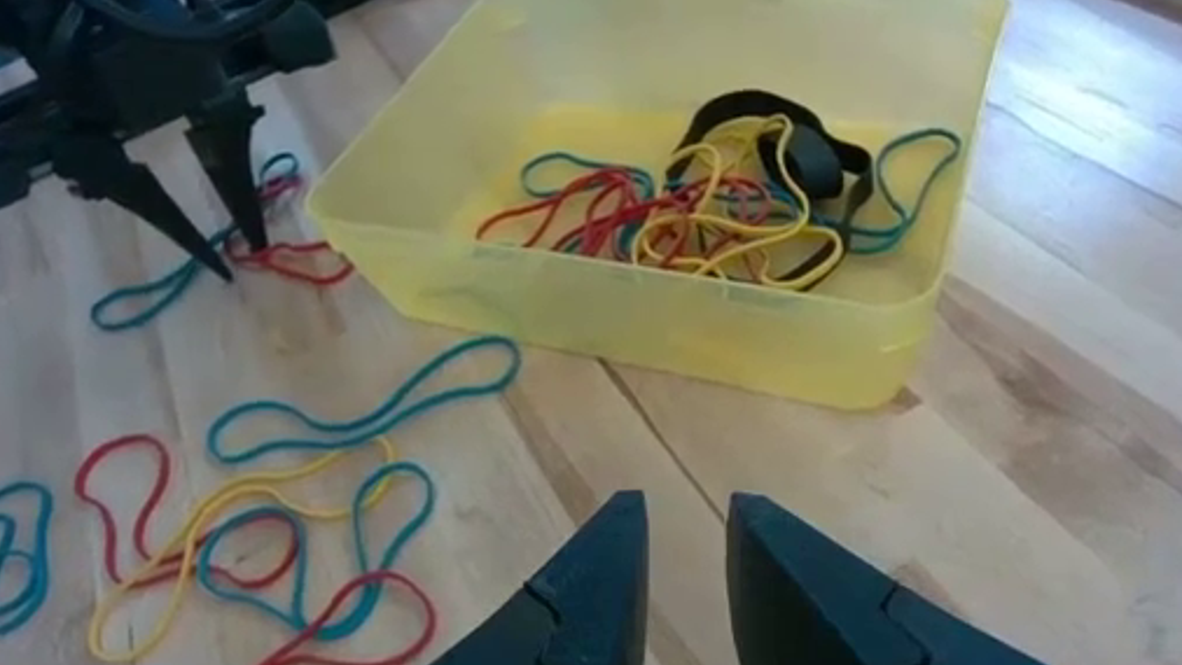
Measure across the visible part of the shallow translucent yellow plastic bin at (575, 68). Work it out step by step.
Actual size ≈ 25.6 cm
Edge pixels: (403, 91), (957, 207)
Apparent size = sqrt((957 - 403)^2 + (207 - 91)^2) = 566 px
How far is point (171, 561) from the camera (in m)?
0.303
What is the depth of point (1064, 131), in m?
0.346
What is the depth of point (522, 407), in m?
0.315
